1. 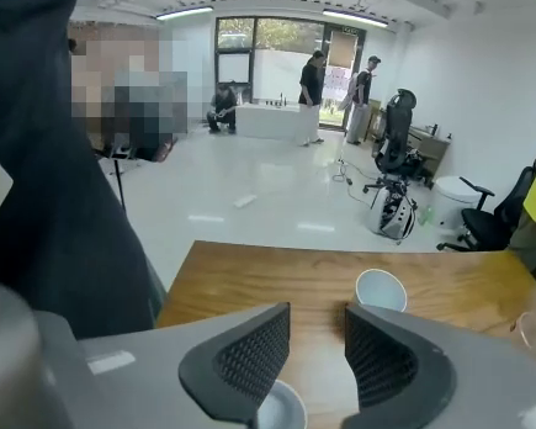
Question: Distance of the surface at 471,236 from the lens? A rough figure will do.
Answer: 117 cm.

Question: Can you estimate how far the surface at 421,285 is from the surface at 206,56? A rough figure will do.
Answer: 536 cm.

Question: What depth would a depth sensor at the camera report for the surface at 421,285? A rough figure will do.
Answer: 28 cm.

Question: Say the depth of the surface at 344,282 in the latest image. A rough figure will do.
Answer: 31 cm.

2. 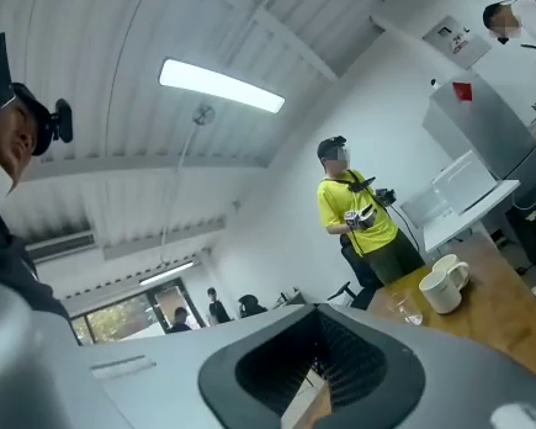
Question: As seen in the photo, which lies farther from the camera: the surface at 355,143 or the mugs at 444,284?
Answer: The surface at 355,143.

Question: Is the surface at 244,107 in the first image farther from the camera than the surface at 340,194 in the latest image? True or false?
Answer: True.

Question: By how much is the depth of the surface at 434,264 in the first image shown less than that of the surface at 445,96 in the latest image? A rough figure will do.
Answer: 51 cm.

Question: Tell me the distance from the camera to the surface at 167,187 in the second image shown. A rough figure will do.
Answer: 254 cm.

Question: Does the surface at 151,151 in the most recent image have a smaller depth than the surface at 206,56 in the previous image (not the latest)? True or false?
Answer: True.

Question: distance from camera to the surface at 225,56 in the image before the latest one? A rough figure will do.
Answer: 374 cm.

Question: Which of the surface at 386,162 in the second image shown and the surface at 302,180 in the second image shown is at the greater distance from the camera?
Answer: The surface at 302,180 in the second image shown.

